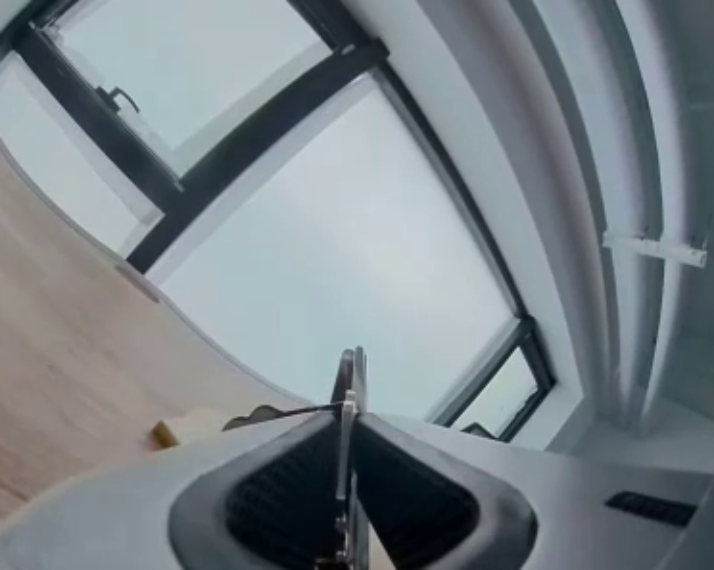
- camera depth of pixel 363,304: 122.8cm
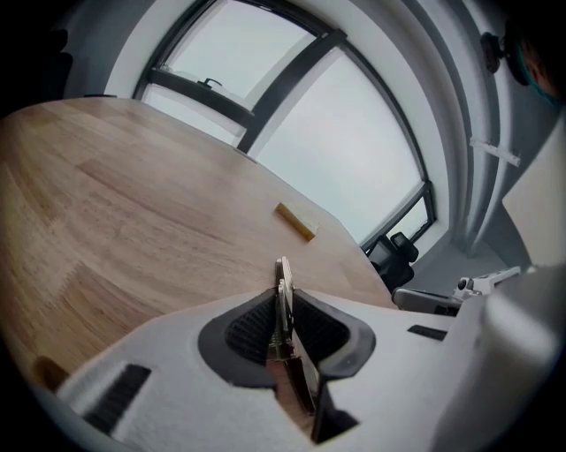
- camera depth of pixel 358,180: 105.7cm
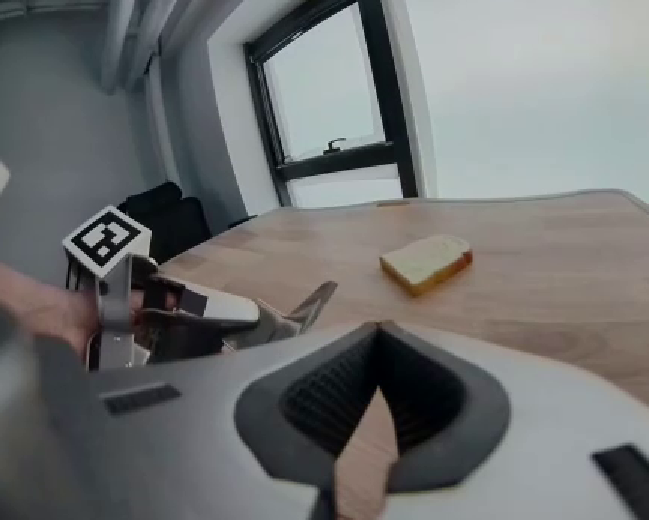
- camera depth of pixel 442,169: 84.7cm
